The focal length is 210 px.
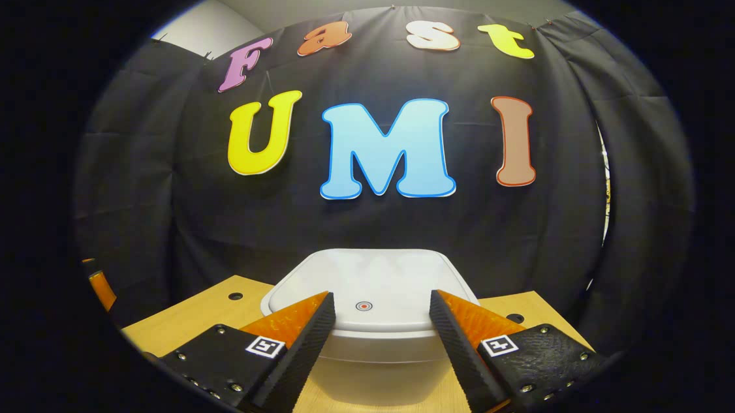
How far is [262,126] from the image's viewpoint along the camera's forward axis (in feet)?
1.848

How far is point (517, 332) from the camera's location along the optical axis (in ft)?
0.195

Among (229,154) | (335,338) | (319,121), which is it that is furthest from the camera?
(229,154)

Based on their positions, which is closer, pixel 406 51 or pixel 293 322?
pixel 293 322

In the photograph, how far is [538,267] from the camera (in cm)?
48.4

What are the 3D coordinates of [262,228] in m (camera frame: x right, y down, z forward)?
(-0.342, 0.078, 0.612)

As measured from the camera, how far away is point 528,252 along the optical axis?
488mm

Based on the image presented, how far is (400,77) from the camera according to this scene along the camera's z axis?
0.472 meters

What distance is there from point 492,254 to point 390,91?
59.4cm

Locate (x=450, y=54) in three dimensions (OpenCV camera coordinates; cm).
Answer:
(24.0, -53.0, 43.4)

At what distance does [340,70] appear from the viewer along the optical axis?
0.505m

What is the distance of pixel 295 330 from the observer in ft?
0.290

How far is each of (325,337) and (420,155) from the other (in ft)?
1.509

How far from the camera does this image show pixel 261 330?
0.267 feet

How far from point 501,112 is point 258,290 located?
1.019 metres

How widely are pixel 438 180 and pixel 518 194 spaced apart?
252 millimetres

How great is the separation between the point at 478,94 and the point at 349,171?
431 millimetres

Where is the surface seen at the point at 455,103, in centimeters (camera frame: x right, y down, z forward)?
(22.7, -31.0, 45.1)

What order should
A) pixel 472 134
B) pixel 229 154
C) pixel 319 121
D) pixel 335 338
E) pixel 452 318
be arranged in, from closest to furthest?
pixel 452 318
pixel 335 338
pixel 472 134
pixel 319 121
pixel 229 154

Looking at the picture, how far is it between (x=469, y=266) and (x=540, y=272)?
0.289 metres

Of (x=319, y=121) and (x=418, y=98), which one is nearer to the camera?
(x=418, y=98)

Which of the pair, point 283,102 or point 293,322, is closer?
point 293,322

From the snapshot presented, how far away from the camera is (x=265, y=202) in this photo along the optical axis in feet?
1.946
